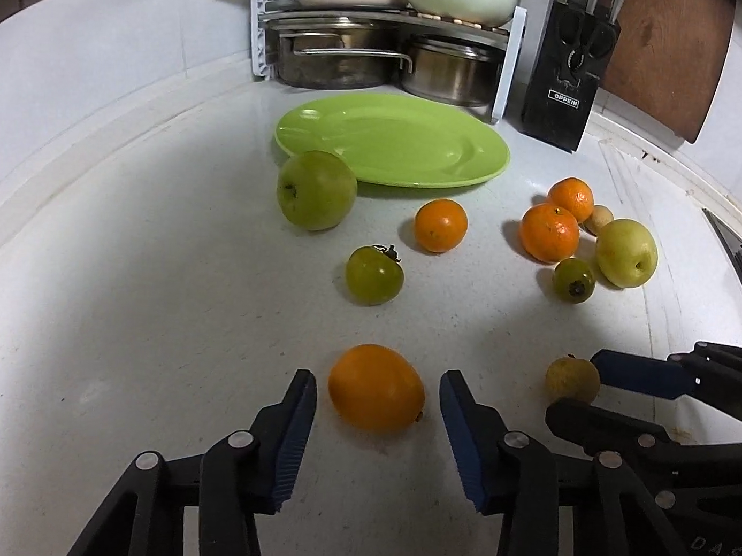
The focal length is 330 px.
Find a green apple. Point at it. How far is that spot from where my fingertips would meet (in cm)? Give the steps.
Where the fingertips would meet: pixel (377, 379), depth ≈ 13.1 cm
Green apple: pixel (316, 189), depth ≈ 17.4 cm
Ahead = object depth - fingertip depth = 17.4 - 13.1 = 4.3 cm
Right of the fingertips ≈ -3.4 cm
Down from the fingertips ≈ -9.3 cm
Distance = √(ahead² + right² + down²) = √(4.3² + (-3.4)² + (-9.3)²) = 10.8 cm
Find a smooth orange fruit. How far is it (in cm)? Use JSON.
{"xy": [375, 387], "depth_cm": 11.3}
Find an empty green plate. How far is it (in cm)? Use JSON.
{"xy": [397, 140], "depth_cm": 29.4}
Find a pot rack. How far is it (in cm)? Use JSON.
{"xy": [511, 64], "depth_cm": 29.6}
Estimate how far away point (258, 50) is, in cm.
39.9
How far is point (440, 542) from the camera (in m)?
0.100
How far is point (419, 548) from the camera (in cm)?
9.8
